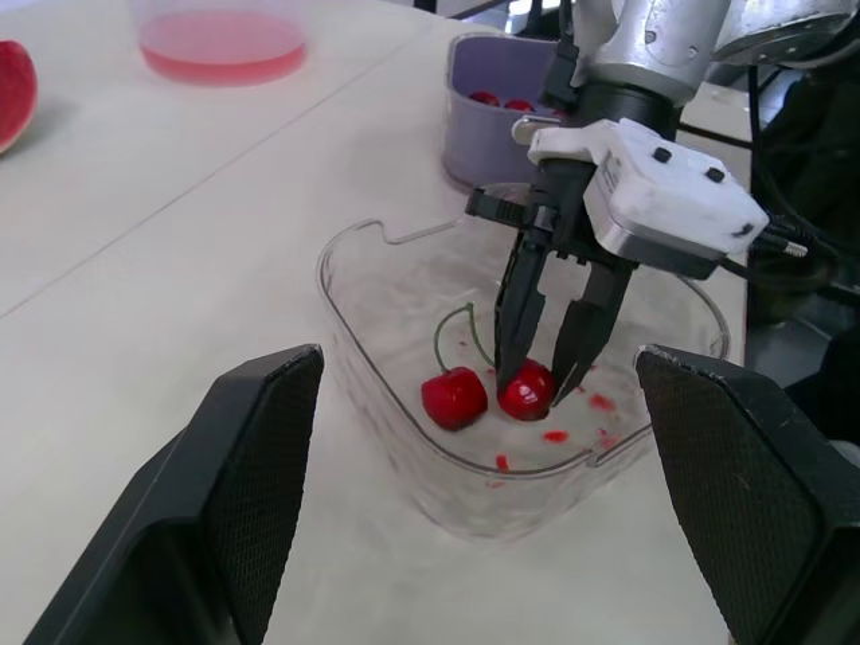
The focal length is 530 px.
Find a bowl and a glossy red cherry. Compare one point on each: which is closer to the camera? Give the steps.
Bowl: at (386, 321), depth ≈ 29.3 cm
Glossy red cherry: at (454, 395), depth ≈ 25.2 cm
Comparison: 25.2 < 29.3
Closer: glossy red cherry
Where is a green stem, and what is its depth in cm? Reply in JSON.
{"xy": [466, 308], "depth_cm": 30.8}
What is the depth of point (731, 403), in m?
0.07
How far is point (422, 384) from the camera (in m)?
0.26
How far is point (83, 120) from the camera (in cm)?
43.4
